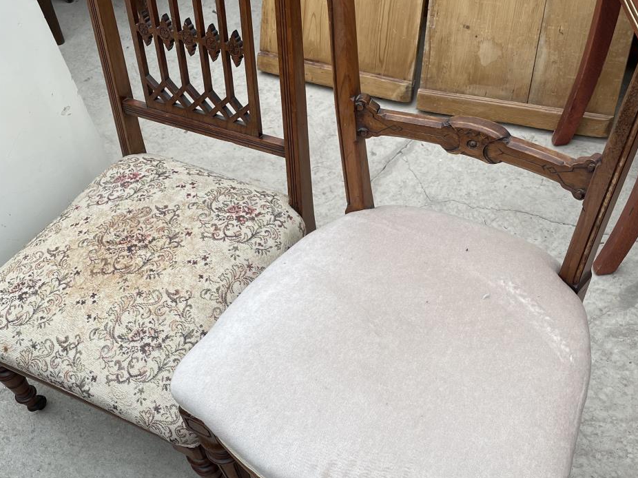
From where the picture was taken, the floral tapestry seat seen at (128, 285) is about 1.47 m away.
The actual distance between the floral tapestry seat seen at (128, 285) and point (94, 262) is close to 0.07 m.
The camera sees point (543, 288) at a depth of 1.34 m.
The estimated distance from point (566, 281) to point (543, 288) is 0.07 m.
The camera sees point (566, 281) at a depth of 1.39 m.
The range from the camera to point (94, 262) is 1.51 m.
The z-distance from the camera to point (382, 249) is 1.40 m.
